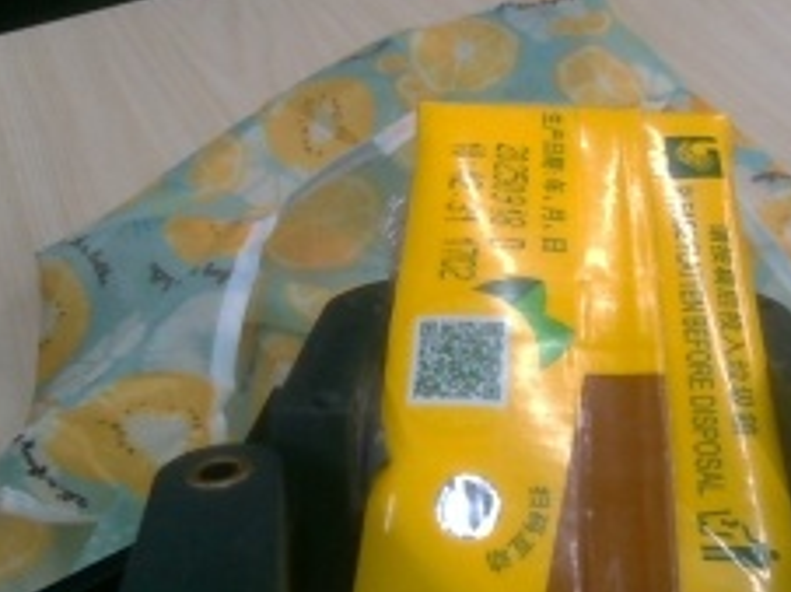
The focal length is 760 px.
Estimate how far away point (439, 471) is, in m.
0.078
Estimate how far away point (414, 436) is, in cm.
8.0
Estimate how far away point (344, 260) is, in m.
0.259
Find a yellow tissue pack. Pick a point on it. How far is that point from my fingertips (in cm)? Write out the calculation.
Where the fingertips would meet: at (534, 345), depth ≈ 11.2 cm
Yellow tissue pack: at (582, 572), depth ≈ 7.3 cm
Forward = object depth - fingertip depth = 7.3 - 11.2 = -3.9 cm
Right of the fingertips ≈ 0.2 cm
Down from the fingertips ≈ 1.9 cm
Total distance = sqrt(forward^2 + right^2 + down^2) = sqrt((-3.9)^2 + 0.2^2 + 1.9^2) = 4.3 cm
